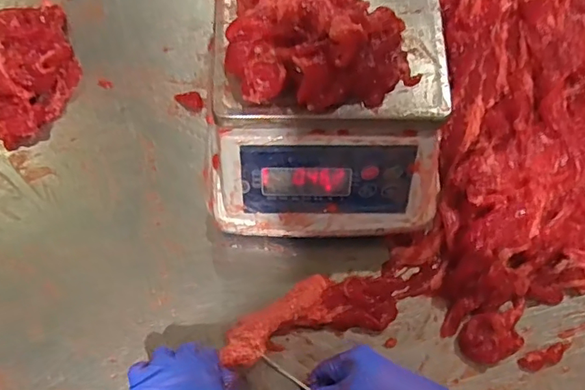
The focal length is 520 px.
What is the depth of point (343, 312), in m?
0.529
